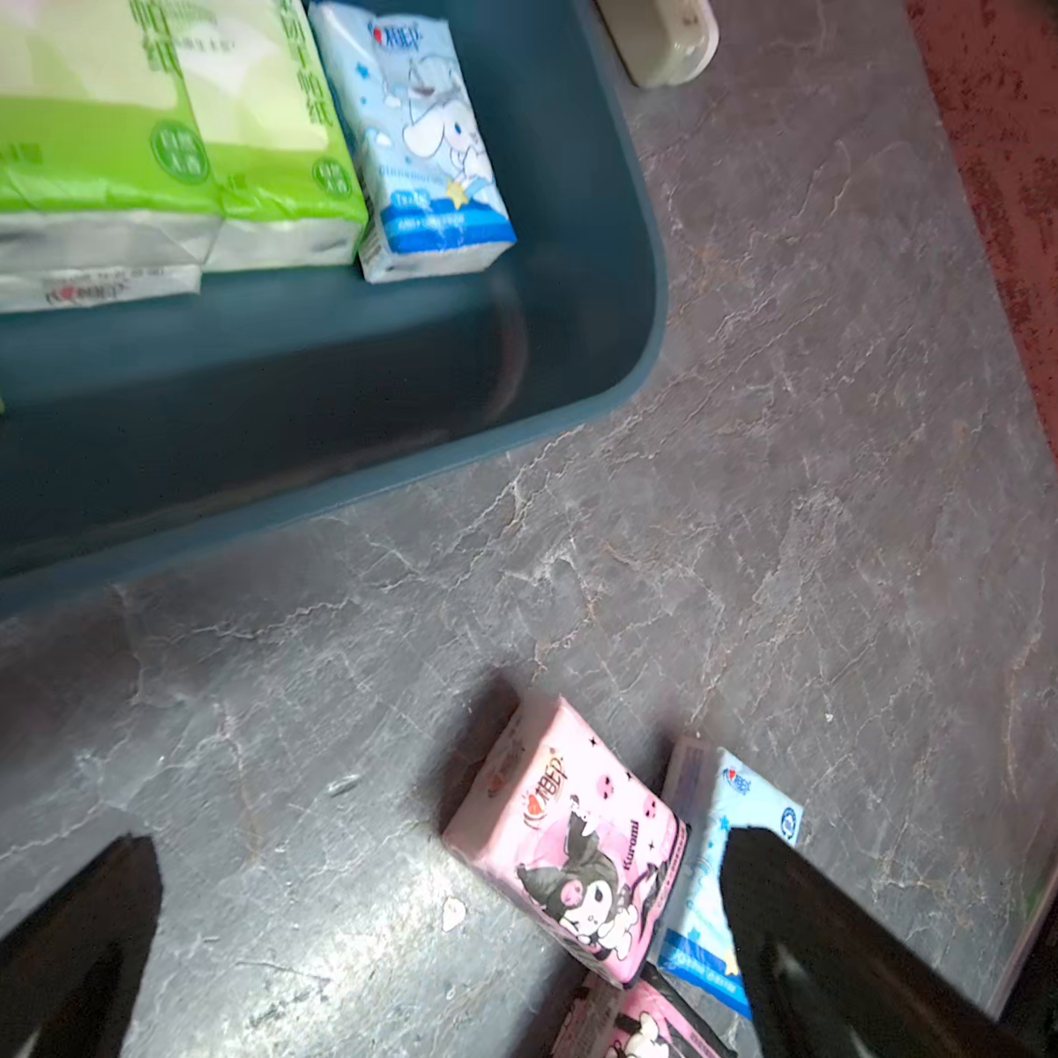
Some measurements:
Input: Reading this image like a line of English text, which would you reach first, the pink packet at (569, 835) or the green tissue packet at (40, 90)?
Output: The green tissue packet
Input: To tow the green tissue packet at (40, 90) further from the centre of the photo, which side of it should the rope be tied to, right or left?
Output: Left
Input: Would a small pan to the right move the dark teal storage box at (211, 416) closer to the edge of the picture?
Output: Yes
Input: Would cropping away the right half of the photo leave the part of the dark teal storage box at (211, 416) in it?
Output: Yes
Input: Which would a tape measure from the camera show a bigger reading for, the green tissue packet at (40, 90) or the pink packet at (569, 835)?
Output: The pink packet
